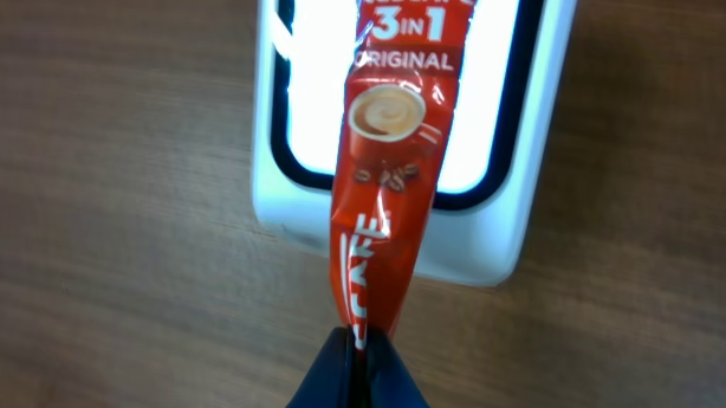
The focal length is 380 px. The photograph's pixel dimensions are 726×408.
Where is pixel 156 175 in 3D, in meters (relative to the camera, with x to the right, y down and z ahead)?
(-0.113, -0.016, 0.208)

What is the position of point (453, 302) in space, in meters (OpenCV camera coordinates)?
(0.040, 0.043, 0.168)

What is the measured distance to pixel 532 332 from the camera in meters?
0.16

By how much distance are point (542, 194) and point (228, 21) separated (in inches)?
7.29

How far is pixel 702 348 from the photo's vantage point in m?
0.15

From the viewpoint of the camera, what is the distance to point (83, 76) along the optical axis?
0.23 metres

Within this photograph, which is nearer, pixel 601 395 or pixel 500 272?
pixel 500 272

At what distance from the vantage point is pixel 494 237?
0.11 metres

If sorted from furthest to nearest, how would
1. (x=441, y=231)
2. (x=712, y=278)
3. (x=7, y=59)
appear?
1. (x=7, y=59)
2. (x=712, y=278)
3. (x=441, y=231)

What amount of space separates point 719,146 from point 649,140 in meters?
0.03

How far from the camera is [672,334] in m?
0.15

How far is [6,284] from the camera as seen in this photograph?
0.721 feet

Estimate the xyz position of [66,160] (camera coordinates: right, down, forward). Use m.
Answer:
(-0.174, -0.026, 0.222)

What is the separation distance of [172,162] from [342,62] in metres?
0.14

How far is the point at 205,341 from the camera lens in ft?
0.62

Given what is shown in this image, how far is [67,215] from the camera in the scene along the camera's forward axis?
0.711ft

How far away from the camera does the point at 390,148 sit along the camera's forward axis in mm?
85

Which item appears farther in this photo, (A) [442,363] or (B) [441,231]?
(A) [442,363]

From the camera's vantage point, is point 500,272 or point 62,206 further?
point 62,206

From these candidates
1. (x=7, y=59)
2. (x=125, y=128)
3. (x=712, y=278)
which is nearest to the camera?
(x=712, y=278)

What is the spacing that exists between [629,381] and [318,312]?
0.13 m

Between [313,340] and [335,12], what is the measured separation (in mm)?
138

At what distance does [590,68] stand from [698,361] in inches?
4.95
